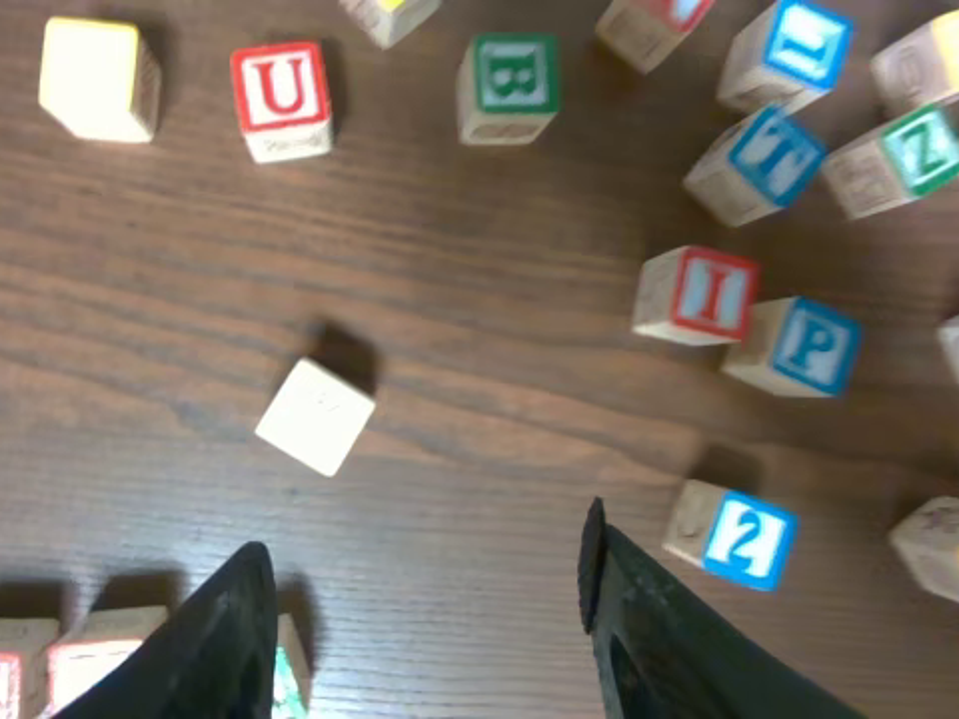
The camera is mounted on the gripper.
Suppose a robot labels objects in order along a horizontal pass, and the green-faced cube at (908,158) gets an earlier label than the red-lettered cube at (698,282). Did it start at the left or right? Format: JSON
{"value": "right"}
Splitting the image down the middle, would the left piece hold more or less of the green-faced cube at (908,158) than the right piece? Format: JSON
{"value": "less"}
